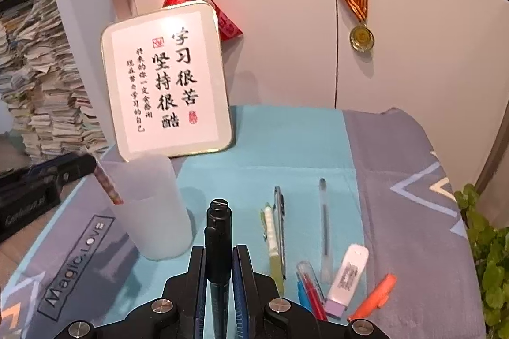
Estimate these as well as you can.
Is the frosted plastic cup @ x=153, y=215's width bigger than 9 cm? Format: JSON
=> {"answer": false}
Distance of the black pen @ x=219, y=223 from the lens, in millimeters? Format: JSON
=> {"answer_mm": 103}
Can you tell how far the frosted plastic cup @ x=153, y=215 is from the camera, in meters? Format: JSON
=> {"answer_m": 0.246}
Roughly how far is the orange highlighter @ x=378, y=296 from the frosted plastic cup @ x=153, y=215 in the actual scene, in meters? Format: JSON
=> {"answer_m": 0.228}
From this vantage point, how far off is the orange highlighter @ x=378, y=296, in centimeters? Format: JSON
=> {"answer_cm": 20.8}
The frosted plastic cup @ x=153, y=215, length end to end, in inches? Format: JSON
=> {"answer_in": 4.4}
